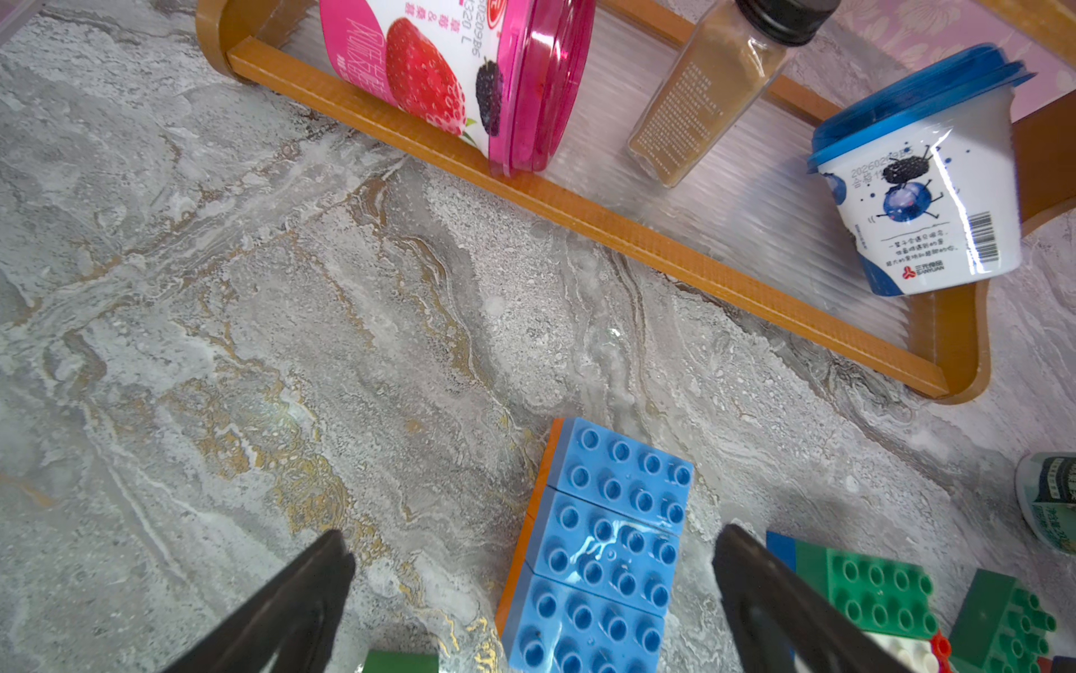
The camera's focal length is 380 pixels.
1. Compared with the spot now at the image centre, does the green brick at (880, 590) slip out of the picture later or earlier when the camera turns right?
Later
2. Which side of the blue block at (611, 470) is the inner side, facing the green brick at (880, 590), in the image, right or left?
Right
